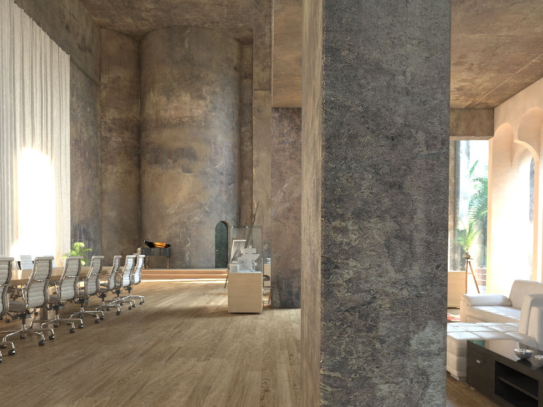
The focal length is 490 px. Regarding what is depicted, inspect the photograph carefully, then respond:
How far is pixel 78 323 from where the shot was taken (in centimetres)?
716

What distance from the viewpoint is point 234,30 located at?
24.2 metres

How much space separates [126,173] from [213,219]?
4.90 metres

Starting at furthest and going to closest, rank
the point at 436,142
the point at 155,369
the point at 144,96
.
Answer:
the point at 144,96 → the point at 155,369 → the point at 436,142

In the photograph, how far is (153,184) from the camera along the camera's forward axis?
23497mm

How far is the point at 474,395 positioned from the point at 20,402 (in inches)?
131

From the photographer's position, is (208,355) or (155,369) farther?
(208,355)

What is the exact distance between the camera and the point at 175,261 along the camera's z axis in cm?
2268

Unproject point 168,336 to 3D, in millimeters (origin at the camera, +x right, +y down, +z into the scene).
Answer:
(-1316, 1693, 6066)

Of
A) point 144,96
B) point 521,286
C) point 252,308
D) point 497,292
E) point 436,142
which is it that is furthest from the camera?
point 144,96

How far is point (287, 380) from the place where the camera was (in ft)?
12.9

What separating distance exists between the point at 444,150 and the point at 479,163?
3976cm

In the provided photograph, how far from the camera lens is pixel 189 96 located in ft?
76.9

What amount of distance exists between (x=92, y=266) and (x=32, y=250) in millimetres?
10191

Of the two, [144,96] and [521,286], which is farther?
[144,96]

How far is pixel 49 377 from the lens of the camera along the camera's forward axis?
3.99 m

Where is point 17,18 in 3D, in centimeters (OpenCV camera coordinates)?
(-782, -564, 1586)

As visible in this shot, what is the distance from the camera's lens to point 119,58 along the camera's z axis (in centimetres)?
2438

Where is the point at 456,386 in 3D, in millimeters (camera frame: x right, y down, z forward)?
(1491, 1466, 3771)

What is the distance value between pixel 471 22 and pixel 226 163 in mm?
18335

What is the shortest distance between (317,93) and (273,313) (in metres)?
7.00

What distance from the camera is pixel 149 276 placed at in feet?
66.0

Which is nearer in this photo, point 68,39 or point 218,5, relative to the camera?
point 68,39
